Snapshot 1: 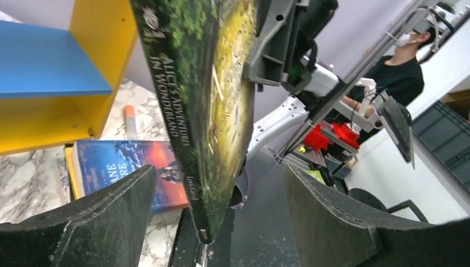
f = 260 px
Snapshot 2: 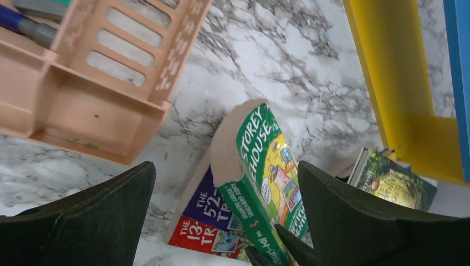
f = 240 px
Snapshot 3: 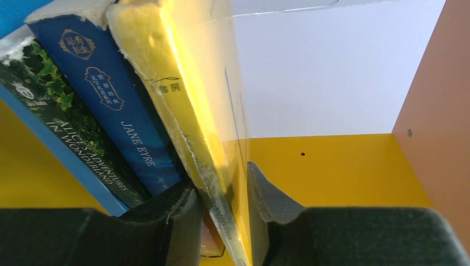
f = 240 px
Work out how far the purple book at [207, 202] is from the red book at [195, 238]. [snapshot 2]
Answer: 6.2 centimeters
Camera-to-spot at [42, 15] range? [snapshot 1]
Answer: 72.6 centimeters
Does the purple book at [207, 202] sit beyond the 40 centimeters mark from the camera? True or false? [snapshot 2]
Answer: False
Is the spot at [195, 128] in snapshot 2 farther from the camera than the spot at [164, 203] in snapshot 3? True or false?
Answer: True
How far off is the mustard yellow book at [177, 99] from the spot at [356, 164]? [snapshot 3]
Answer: 28.8 centimeters
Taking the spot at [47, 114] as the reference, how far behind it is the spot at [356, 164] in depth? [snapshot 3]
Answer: 21.9 centimeters
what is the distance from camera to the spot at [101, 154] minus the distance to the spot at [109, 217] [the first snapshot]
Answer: 35.7 centimeters
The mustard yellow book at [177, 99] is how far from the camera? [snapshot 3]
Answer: 7.7 centimeters
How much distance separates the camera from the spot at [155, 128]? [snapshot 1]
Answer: 70.9 centimeters
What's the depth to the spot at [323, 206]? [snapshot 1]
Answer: 8.8 centimeters
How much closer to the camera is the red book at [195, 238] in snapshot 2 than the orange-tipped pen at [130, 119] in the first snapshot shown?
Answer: 36.2 centimeters
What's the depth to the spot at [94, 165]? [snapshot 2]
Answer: 25.2 centimeters
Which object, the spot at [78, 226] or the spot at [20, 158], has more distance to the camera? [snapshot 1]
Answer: The spot at [20, 158]
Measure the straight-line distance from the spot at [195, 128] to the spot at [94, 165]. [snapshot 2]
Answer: 11.7 centimeters
